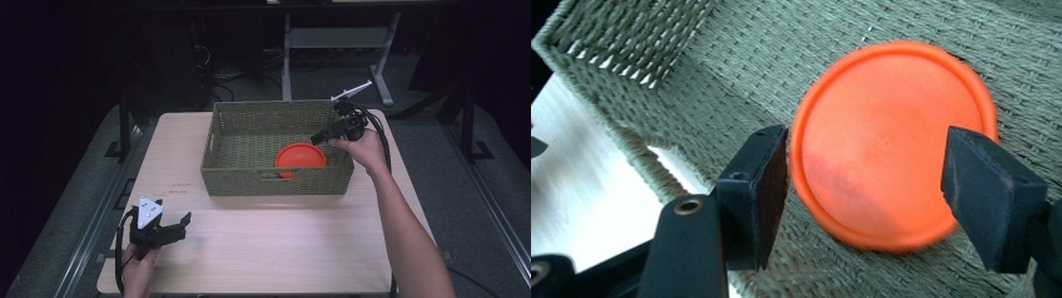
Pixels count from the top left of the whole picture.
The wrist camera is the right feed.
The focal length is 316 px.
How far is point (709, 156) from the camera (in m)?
0.27
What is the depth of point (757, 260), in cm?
7.4
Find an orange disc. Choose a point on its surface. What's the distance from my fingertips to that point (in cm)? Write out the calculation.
Where the fingertips would meet: at (859, 142), depth ≈ 11.2 cm
Orange disc: at (893, 142), depth ≈ 22.0 cm
Forward = object depth - fingertip depth = 22.0 - 11.2 = 10.8 cm
Right of the fingertips ≈ 3.2 cm
Down from the fingertips ≈ 0.6 cm
Straight-line distance = sqrt(forward^2 + right^2 + down^2) = sqrt(10.8^2 + 3.2^2 + 0.6^2) = 11.3 cm
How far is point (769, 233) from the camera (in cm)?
8.0
